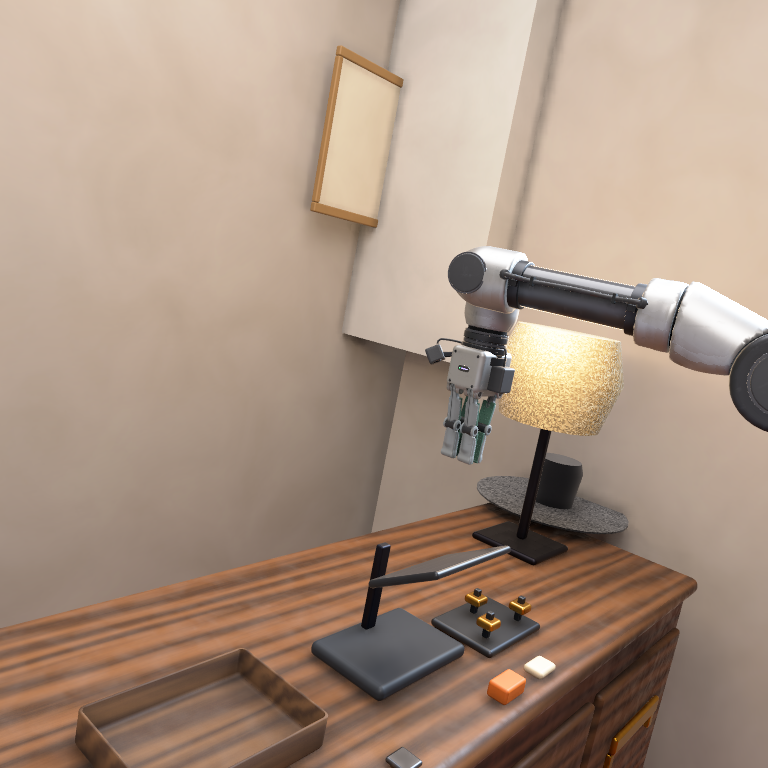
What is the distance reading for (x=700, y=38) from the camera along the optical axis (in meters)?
1.868

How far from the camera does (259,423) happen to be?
7.695 ft

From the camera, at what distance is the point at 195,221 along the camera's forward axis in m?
1.973

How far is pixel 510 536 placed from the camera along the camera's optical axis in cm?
168.9

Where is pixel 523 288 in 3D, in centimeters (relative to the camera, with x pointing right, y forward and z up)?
(17.2, 84.3, 11.8)

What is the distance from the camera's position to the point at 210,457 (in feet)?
7.292

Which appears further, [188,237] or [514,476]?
[514,476]

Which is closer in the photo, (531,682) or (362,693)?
(362,693)

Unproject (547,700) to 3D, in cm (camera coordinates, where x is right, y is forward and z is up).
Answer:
(25.7, 107.1, -49.7)

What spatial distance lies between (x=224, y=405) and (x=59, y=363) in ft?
1.836

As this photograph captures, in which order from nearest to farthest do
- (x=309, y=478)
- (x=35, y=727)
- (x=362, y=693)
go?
(x=35, y=727), (x=362, y=693), (x=309, y=478)

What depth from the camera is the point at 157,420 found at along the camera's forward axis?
2.040 metres

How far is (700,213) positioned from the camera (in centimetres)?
186.9

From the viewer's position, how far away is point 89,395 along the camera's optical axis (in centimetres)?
186.0

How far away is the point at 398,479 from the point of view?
8.392 feet

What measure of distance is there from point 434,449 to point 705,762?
3.976ft

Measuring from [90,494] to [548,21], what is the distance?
6.431ft

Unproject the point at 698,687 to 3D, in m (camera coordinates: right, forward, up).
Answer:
(0.865, 1.875, -0.835)

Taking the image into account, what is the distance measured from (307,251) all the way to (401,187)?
0.395 metres

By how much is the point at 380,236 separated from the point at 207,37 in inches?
33.07

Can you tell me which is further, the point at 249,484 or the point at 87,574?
the point at 249,484

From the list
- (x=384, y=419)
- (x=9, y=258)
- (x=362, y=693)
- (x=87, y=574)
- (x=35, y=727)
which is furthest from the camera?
(x=384, y=419)

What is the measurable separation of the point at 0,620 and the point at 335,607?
114.7 cm
